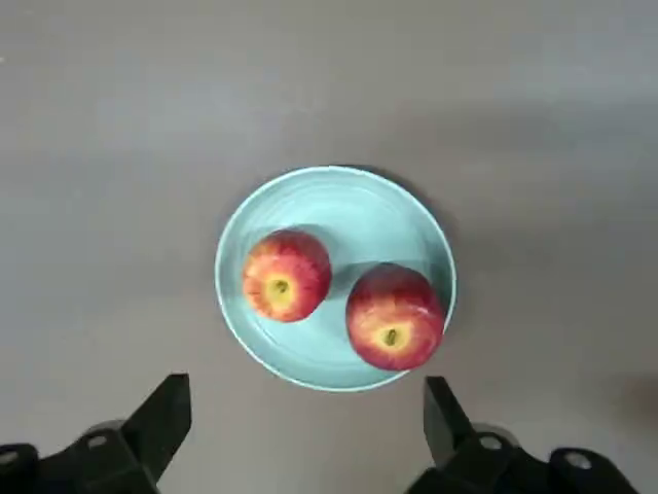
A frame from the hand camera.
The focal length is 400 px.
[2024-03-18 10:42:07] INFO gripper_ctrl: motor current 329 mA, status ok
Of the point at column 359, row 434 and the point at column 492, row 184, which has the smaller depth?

The point at column 492, row 184.

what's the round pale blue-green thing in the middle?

it's a plate with a raised rim.

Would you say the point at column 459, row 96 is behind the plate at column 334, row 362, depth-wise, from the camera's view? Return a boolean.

False

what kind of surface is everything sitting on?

a plain, smooth grey surface

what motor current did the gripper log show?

329 mA

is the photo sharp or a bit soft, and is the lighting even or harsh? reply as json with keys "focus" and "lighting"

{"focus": "a bit soft", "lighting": "even"}

